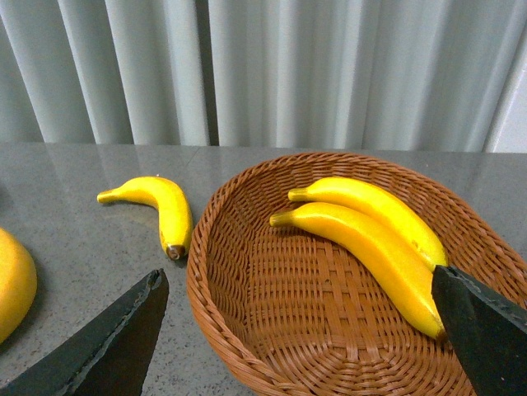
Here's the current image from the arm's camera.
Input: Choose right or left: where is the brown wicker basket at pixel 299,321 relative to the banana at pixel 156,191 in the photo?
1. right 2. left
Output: 1. right
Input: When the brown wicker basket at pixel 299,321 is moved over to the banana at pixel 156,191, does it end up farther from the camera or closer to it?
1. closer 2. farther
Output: 2. farther
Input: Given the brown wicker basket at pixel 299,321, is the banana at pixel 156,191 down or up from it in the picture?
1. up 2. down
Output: 1. up
